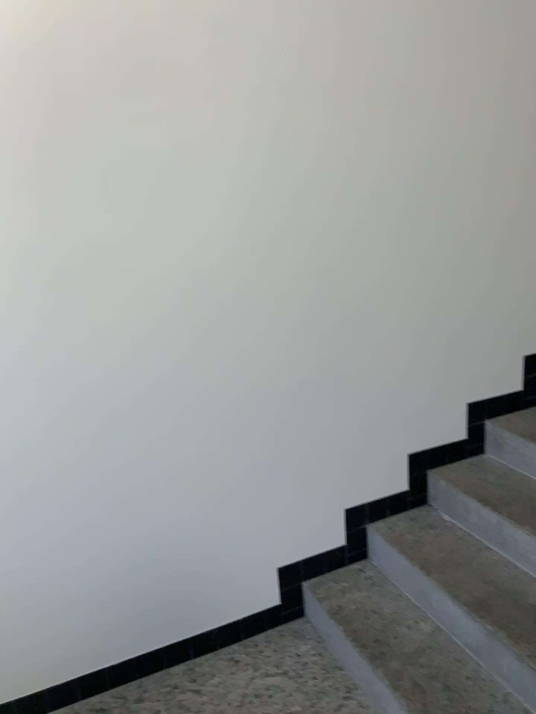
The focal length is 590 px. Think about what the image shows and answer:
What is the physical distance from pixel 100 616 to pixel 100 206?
133cm

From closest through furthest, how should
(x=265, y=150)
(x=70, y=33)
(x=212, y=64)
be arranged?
(x=70, y=33)
(x=212, y=64)
(x=265, y=150)

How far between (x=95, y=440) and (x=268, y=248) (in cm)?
82

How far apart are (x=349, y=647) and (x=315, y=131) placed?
1705mm

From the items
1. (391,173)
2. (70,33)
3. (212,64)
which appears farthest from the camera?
(391,173)

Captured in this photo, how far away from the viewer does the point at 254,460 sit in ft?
6.86

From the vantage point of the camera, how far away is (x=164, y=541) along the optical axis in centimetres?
201

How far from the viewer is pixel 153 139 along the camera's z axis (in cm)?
172

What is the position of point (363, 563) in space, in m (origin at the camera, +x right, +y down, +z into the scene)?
(0.38, 0.84, 2.33)

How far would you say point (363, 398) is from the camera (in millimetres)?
2230

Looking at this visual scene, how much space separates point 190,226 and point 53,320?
49cm

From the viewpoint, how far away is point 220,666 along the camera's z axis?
6.83 feet

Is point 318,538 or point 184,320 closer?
point 184,320

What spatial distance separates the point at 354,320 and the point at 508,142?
92 centimetres

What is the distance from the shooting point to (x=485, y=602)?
1848 millimetres

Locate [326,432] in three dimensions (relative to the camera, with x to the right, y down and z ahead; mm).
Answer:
(221, 307, 2193)

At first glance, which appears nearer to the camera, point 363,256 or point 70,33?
point 70,33

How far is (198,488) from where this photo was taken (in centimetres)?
202

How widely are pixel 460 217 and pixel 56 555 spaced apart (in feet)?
6.04

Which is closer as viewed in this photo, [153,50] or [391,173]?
[153,50]

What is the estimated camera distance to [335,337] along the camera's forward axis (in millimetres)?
2119

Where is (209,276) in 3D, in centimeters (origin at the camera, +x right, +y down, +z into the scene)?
(-18, -23, 188)

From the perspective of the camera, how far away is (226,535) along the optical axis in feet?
6.92
